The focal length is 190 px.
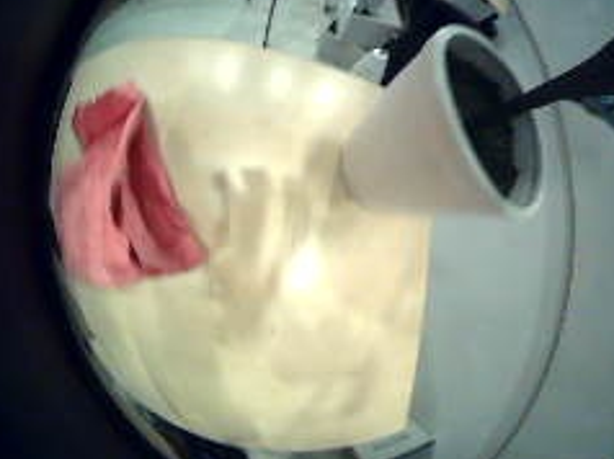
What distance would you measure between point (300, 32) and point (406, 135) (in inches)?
56.16

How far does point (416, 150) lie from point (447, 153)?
2.7 cm

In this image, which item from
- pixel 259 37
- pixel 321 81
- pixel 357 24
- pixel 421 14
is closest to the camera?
pixel 321 81

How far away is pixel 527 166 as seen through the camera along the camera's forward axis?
0.101m

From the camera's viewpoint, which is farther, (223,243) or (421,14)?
(421,14)

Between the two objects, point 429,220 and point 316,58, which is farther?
point 316,58

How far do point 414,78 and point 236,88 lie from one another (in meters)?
0.267

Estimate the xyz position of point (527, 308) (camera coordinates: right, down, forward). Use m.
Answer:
(0.627, 0.309, 0.326)

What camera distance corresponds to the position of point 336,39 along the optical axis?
2.401 feet

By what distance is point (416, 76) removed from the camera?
8.8 cm

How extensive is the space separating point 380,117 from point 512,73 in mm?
160

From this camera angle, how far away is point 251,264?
27.8cm

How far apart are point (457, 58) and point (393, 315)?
38.3cm

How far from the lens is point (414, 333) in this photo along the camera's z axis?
12.27 inches

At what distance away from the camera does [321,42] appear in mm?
783

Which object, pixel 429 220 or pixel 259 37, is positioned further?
pixel 259 37

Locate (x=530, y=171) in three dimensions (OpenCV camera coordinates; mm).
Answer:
(216, -50, 98)

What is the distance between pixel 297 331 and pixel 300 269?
3.76 inches

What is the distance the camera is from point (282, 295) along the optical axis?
0.285 metres

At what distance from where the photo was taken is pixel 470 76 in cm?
11.1

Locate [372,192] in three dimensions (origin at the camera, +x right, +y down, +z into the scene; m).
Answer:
(0.070, -0.041, 0.203)

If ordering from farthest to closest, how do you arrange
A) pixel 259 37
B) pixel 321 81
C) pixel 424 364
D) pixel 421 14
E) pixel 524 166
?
pixel 259 37
pixel 424 364
pixel 421 14
pixel 321 81
pixel 524 166

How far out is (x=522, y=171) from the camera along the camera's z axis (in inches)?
4.24
